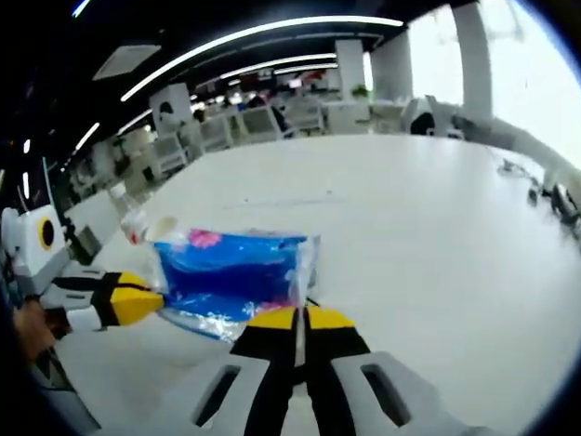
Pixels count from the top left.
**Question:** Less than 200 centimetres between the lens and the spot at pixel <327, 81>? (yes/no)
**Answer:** No.

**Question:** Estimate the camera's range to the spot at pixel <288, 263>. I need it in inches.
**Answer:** 5.1 inches, roughly.

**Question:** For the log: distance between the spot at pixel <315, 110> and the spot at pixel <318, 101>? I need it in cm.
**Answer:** Straight line: 14.2 centimetres.

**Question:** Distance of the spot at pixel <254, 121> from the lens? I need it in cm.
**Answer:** Its depth is about 191.7 centimetres.

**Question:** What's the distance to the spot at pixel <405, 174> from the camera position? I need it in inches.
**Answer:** Estimated at 18.3 inches.

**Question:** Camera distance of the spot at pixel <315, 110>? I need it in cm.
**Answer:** I'd estimate 264.6 centimetres.

